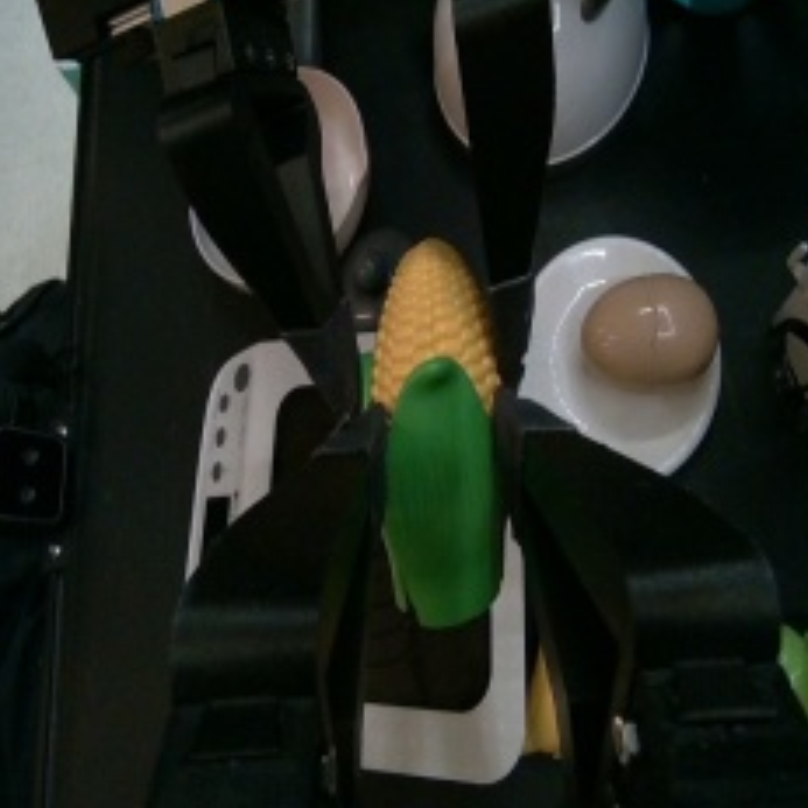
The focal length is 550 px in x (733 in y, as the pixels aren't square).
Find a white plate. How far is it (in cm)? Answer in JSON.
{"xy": [631, 410], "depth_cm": 25.4}
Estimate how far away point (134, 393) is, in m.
0.352
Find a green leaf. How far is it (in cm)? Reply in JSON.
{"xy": [442, 508], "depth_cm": 13.5}
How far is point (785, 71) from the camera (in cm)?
28.1
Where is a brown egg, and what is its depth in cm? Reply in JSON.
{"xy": [652, 334], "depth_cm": 23.3}
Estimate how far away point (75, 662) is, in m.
0.319
